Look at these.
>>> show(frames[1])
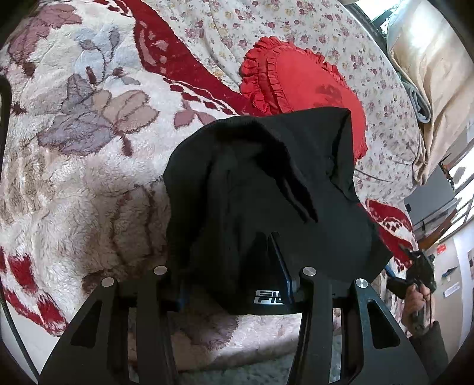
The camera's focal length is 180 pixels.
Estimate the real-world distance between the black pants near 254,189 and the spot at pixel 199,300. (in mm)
101

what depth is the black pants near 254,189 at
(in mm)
158

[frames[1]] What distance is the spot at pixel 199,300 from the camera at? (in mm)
110

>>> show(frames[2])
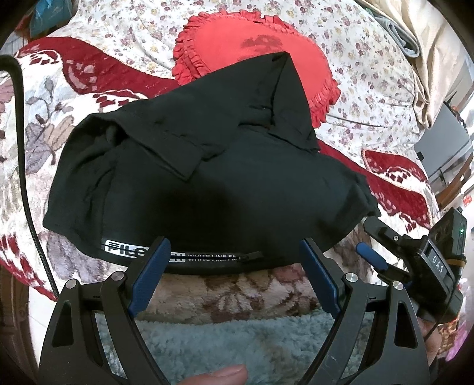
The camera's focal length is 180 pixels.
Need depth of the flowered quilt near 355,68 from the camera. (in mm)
433

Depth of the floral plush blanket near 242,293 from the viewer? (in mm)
177

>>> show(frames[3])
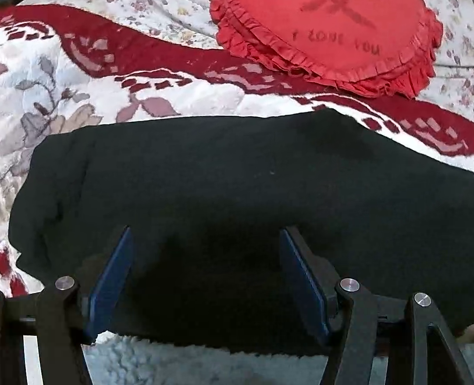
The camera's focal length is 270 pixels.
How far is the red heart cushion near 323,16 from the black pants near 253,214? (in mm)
315

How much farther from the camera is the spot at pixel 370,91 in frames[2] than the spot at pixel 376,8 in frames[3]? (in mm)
176

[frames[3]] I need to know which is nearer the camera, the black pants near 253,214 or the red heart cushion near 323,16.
black pants

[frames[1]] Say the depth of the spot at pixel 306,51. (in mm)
394

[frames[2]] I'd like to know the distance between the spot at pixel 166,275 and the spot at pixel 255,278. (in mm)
94

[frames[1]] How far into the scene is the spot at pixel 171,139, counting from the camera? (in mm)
162

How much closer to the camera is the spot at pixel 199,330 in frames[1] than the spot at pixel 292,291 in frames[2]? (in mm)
91

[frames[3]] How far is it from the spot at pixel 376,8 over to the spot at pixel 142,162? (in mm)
417

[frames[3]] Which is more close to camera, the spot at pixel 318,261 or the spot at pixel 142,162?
spot at pixel 318,261

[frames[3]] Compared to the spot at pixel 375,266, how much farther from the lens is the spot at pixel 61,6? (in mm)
168

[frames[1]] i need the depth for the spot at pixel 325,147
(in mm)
300

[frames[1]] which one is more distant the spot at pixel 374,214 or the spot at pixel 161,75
spot at pixel 374,214

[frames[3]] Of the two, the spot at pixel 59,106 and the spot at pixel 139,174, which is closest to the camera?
spot at pixel 139,174

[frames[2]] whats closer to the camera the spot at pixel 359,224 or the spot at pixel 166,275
spot at pixel 166,275

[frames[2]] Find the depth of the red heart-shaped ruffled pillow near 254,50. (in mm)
295

